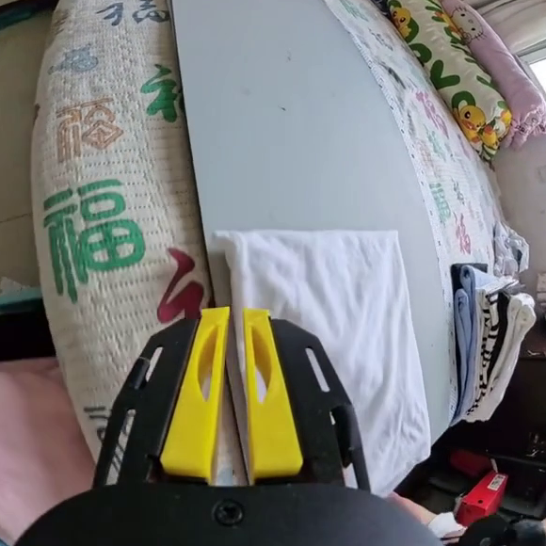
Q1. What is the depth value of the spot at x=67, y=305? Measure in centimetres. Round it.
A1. 25 cm

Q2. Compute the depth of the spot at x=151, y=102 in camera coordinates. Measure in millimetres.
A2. 338 mm

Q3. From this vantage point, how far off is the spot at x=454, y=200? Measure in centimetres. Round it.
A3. 88 cm

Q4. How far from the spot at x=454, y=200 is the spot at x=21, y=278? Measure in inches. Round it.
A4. 62 in

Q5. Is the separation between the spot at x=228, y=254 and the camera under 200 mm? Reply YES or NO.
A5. NO

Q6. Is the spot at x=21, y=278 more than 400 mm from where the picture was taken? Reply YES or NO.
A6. YES

